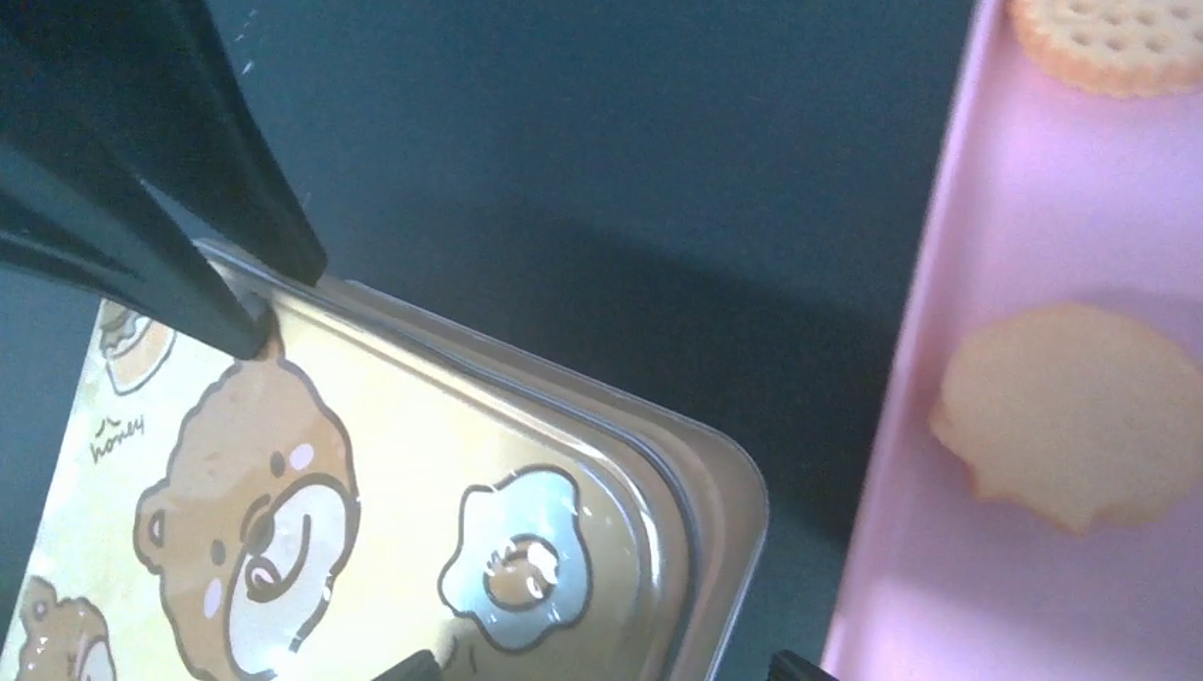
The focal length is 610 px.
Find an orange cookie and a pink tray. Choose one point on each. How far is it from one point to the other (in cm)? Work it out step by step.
Orange cookie: pixel (1067, 414), depth: about 11.4 cm
Pink tray: pixel (983, 596), depth: about 12.2 cm
Difference in the image plane: about 3.9 cm
Depth difference = 12.2 - 11.4 = 0.8 cm
Total distance = sqrt(difference in the image plane^2 + depth difference^2) = sqrt(3.9^2 + 0.8^2) = 4.0 cm
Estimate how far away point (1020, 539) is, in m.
0.120
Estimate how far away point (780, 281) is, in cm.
15.5
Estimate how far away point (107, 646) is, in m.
0.155
